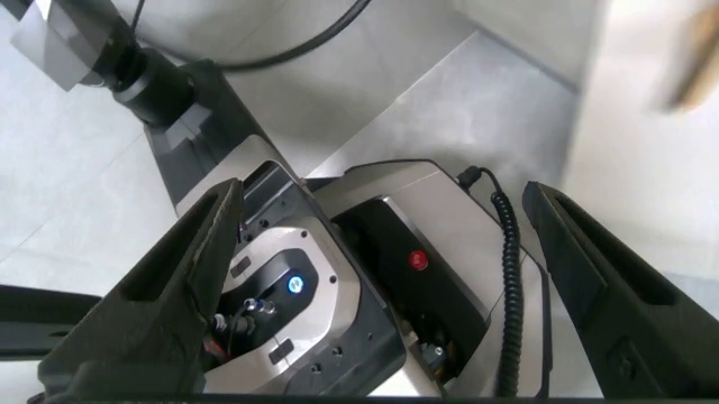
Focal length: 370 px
Question: Distance of the spot at pixel x=447, y=45 from the lens in meters? Format: JSON
Answer: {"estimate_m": 0.891}

Question: Give the depth of the spot at pixel x=453, y=110 relative to the camera. Measure in meters. Format: JSON
Answer: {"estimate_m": 0.910}

Question: Quick one: depth of the spot at pixel x=419, y=71 in meters? Format: JSON
Answer: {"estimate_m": 0.908}

Question: How far is the spot at pixel x=573, y=38 from where the picture was taken in meters? Format: JSON
Answer: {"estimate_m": 0.599}

Question: Camera-to-spot at pixel x=524, y=76 range in meters? Format: JSON
Answer: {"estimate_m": 0.840}

Question: camera to the spot at pixel x=427, y=23 distance pls
Measure in meters. Format: JSON
Answer: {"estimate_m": 0.812}

